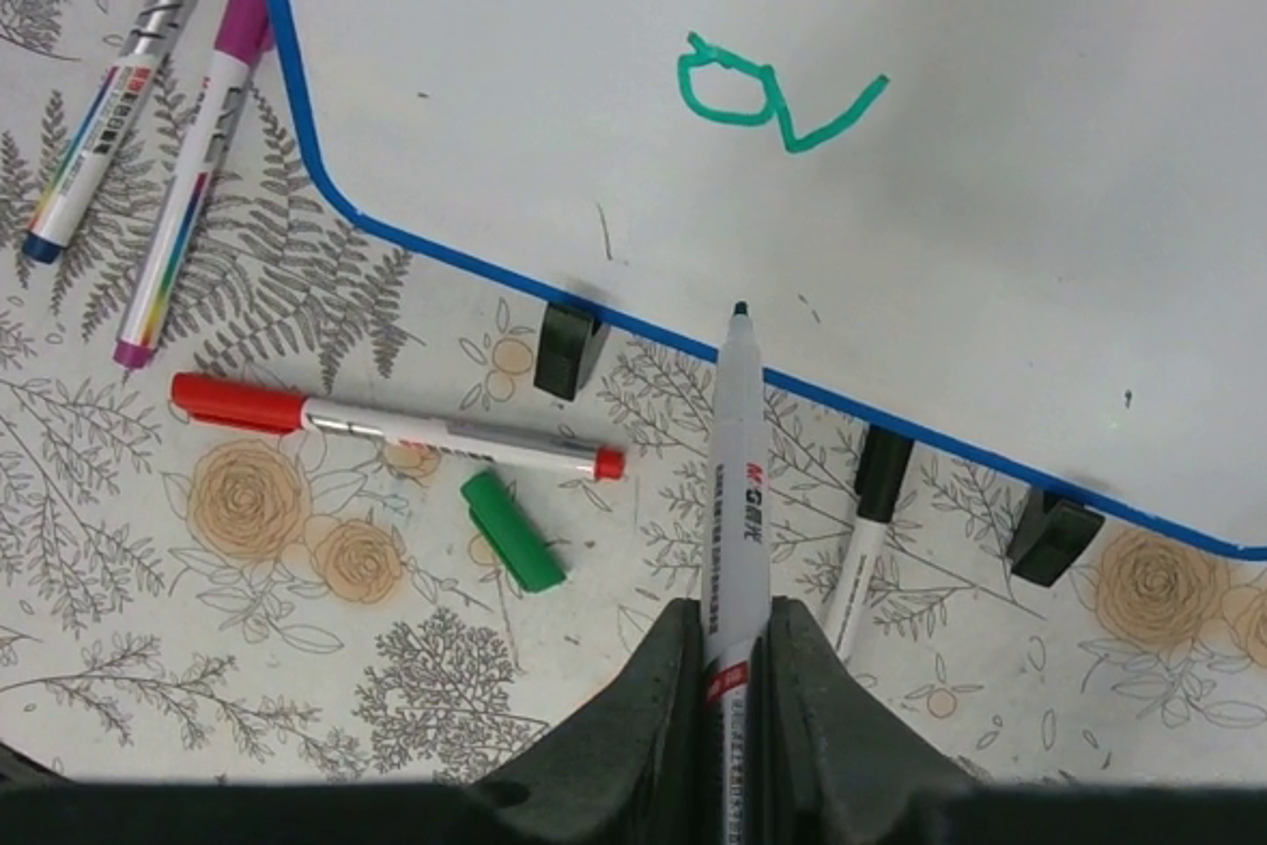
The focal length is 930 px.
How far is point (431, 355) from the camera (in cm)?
29.1
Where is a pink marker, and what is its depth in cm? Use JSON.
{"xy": [246, 37], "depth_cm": 27.7}
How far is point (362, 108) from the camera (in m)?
0.231
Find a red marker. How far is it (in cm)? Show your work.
Location: (226, 403)
Opposite edges: (173, 393), (622, 470)
Apparent size = √((622 − 173)² + (470 − 393)²) = 456 px
Physical size ≈ 14.1 cm
Distance = focal length × physical size ÷ apparent size = 930 × 14.1 ÷ 456 = 28.8 cm
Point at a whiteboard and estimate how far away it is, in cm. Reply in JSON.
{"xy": [1203, 241], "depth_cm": 19.6}
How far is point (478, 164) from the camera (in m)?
0.234
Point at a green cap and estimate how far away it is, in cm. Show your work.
Location: (506, 527)
Opposite edges: (472, 478), (547, 587)
Apparent size = √((547 − 472)² + (587 − 478)²) = 132 px
Physical size ≈ 4.1 cm
Distance = focal length × physical size ÷ apparent size = 930 × 4.1 ÷ 132 = 28.9 cm
